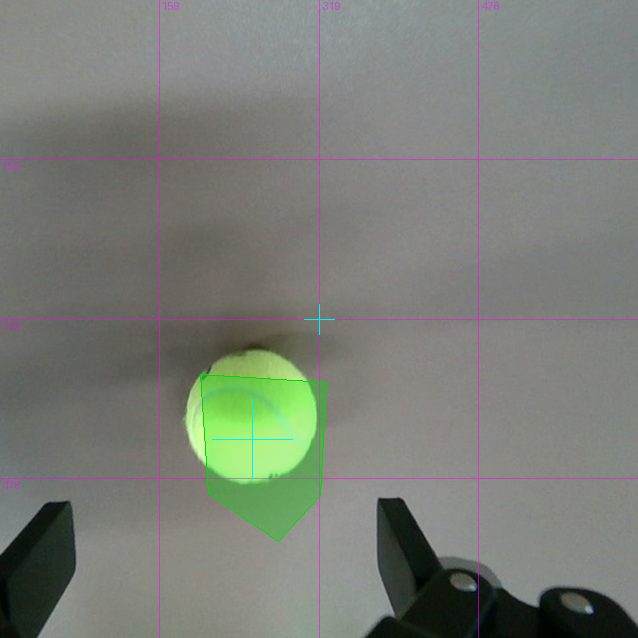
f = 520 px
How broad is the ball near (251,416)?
about 0.069 meters

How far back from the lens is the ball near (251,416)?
about 0.252 meters

